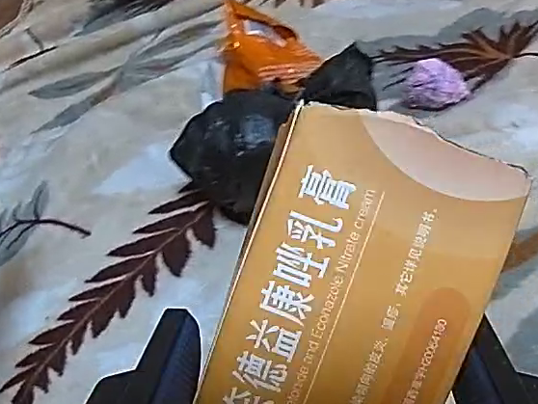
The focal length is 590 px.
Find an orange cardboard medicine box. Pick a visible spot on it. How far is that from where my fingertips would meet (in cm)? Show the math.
Where the fingertips would meet: pixel (324, 333), depth ≈ 12.9 cm
Orange cardboard medicine box: pixel (381, 228), depth ≈ 10.6 cm
Forward = object depth - fingertip depth = 10.6 - 12.9 = -2.3 cm
Right of the fingertips ≈ 1.0 cm
Down from the fingertips ≈ -2.6 cm
Total distance = √(forward² + right² + down²) = √((-2.3)² + 1.0² + (-2.6)²) = 3.6 cm
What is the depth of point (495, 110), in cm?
30.4
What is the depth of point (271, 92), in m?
0.263
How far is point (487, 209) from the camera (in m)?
0.104
